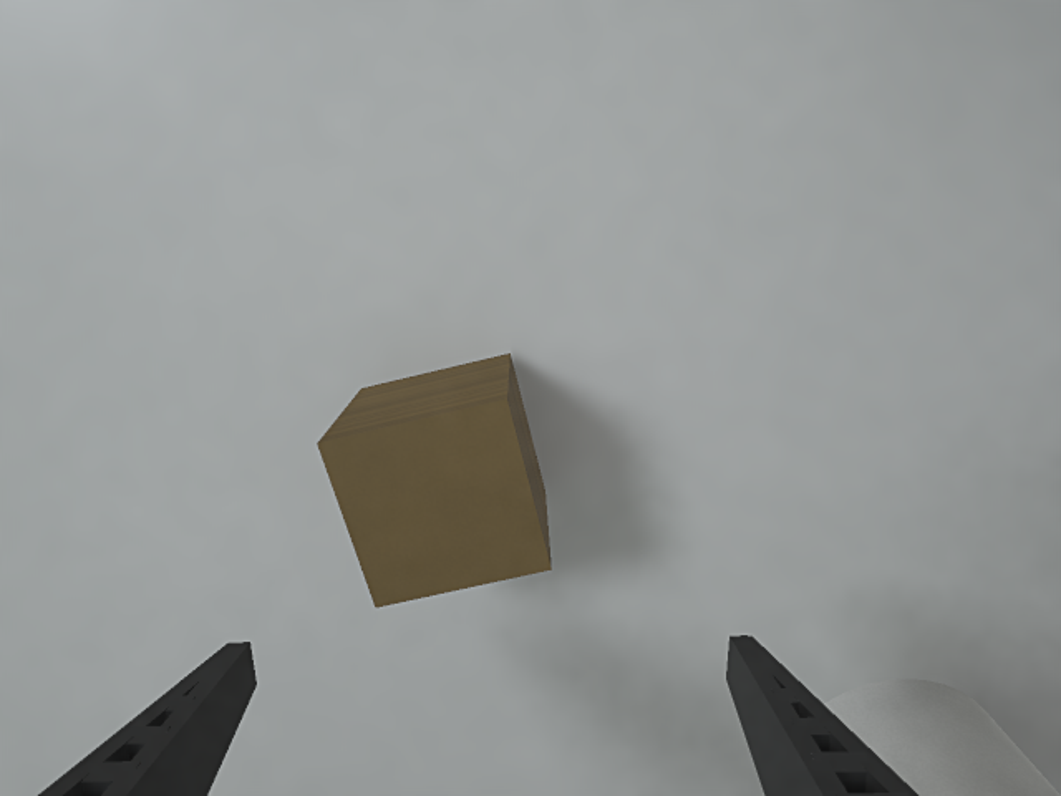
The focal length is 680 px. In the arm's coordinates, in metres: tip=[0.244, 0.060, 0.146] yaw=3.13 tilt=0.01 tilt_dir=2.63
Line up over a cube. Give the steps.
Cube: at (440, 481)
Where the gripper would land: (500, 508)
Offset right in the image ≈ -0.011 m
Offset up in the image ≈ 0.026 m
Image right, in the arm's axes = (cos(yaw), sin(yaw)) = (cos(3.13), sin(3.13)) = (-1.000, 0.012)
Image up, in the arm's axes = (-sin(yaw), cos(yaw)) = (-0.012, -1.000)
Move = offset right * image right + offset up * image up = -0.011 * (-1.000, 0.012) + 0.026 * (-0.012, -1.000) = (0.011, -0.026) m
Target = tip + move = (0.244, 0.060) + (0.011, -0.026) = (0.255, 0.034) m
Length of the move = sqrt(0.011^2 + (-0.026)^2) = 0.028 m
Lined up before the move (within 0.02 m)? 0.028 >= 0.02, so no
